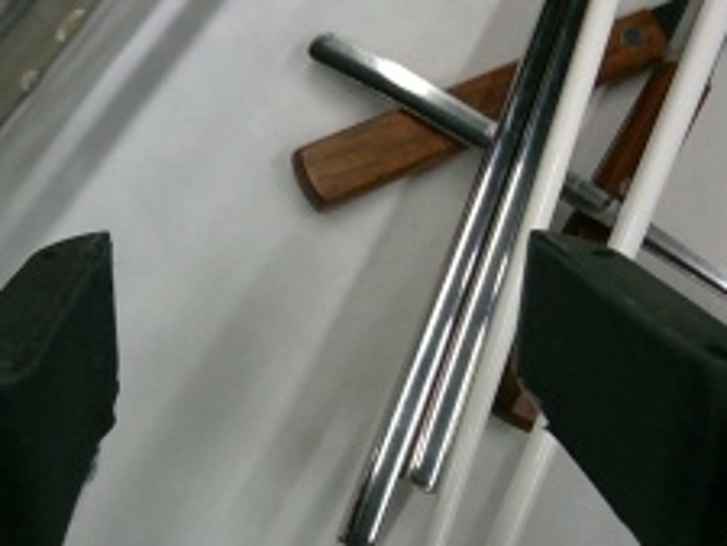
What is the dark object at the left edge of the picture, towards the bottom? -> It is one of the gripper's fingers.
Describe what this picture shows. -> Two dark gripper fingers are open over a pale surface where shiny metal rods, white sticks and brown wooden-handled items lie across each other.
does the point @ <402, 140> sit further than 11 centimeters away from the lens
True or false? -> True
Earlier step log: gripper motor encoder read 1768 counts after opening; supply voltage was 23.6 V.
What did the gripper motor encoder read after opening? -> The gripper motor encoder read 1768 counts.
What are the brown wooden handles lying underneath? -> Shiny metal rods and white sticks
